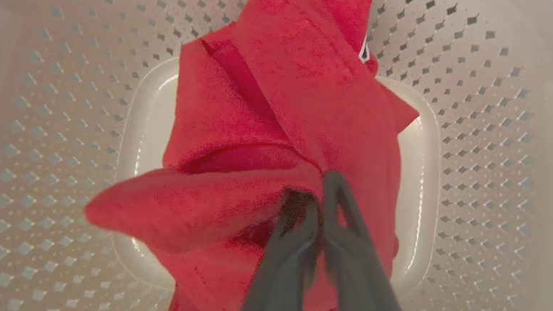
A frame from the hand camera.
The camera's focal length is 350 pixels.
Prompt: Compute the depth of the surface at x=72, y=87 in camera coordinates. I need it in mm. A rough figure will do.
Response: about 236 millimeters

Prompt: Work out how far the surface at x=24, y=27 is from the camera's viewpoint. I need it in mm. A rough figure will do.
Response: about 195 millimeters

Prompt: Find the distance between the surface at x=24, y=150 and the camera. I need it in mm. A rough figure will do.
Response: about 208 millimeters

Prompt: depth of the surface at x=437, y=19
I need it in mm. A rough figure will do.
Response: about 202 millimeters

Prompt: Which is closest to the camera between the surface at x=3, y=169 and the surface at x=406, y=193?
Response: the surface at x=3, y=169

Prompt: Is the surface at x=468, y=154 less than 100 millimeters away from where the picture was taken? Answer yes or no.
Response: no

